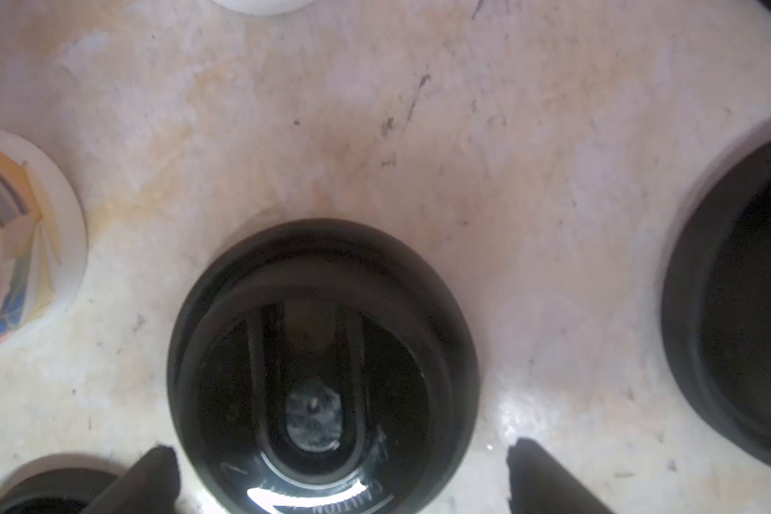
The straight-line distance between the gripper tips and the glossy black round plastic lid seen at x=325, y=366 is 0.025 m.
